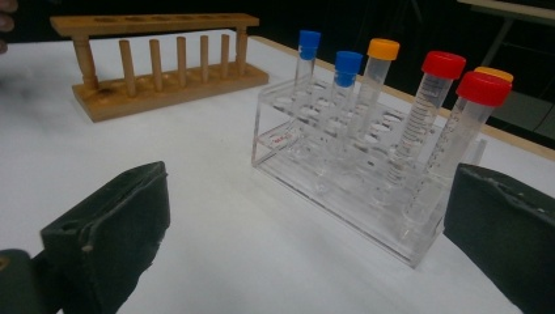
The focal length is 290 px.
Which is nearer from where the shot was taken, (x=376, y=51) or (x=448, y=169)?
(x=448, y=169)

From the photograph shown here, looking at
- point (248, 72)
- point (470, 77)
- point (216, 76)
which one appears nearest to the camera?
point (470, 77)

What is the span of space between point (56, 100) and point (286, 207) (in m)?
0.287

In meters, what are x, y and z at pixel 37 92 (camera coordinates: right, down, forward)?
(-0.274, -0.074, 0.323)

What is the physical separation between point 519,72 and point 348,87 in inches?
73.00

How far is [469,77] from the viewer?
0.457ft

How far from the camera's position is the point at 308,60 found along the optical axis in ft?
0.741

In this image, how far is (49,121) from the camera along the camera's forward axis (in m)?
0.280

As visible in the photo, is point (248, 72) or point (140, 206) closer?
point (140, 206)

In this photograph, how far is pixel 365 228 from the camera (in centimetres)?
21.4

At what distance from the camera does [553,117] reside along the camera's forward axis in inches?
52.28

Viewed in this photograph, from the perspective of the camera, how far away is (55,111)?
29.4 centimetres

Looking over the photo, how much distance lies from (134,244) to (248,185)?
177 millimetres

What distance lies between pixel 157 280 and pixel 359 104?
0.623 ft

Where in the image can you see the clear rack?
[340,162]

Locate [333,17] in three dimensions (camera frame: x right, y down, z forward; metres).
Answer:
(0.310, -0.768, 1.564)

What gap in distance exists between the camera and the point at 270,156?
0.271 m

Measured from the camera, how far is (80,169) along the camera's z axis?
0.230 meters
